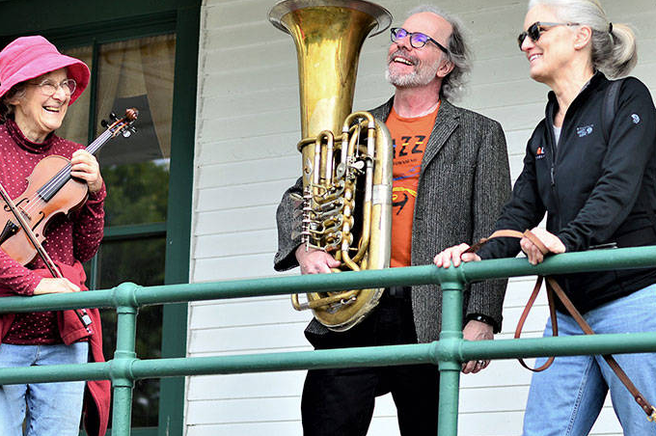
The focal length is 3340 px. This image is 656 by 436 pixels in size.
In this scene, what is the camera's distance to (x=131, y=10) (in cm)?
1790

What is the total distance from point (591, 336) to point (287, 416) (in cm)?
738

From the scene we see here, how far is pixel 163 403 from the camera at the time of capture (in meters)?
16.9

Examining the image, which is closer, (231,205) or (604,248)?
(604,248)

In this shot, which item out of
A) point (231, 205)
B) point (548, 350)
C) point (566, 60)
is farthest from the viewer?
point (231, 205)

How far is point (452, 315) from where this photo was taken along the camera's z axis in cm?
950

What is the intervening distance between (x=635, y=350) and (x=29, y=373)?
7.91ft

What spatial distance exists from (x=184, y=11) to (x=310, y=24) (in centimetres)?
502

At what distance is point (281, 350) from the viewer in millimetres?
16581

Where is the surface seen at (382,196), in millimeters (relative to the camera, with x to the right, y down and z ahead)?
(194, -77, 11850)

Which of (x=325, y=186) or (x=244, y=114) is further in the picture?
(x=244, y=114)

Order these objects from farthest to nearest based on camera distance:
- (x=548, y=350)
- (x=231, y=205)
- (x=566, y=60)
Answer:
(x=231, y=205), (x=566, y=60), (x=548, y=350)

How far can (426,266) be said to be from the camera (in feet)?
32.0

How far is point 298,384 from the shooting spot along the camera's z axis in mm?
16268

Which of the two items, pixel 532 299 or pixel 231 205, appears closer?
pixel 532 299

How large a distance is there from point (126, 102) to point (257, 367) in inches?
323

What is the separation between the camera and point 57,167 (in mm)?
11440

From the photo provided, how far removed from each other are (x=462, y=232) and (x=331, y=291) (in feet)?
3.47

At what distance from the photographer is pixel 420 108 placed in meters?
12.3

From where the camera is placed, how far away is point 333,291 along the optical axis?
35.7ft

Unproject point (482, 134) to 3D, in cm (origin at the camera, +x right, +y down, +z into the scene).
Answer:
(55, -30, 1193)

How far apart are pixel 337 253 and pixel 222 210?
5.06 metres

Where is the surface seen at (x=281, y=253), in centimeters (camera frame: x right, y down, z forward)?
(-17, 13, 1233)
